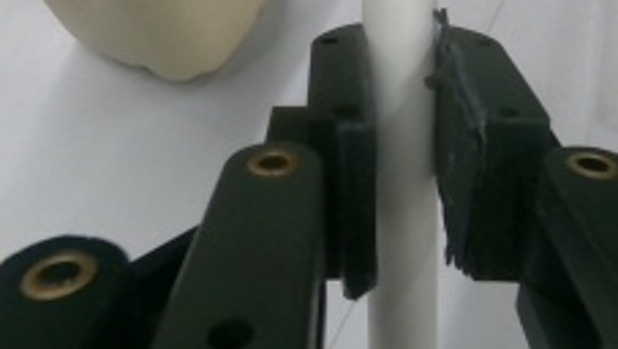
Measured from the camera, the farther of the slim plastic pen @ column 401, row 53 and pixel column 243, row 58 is pixel column 243, row 58.
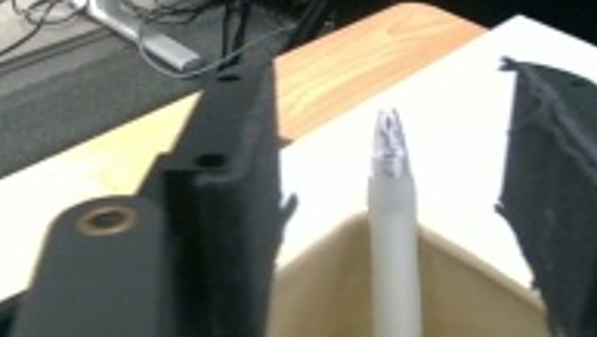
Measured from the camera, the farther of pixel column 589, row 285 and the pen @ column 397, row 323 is the pen @ column 397, row 323.
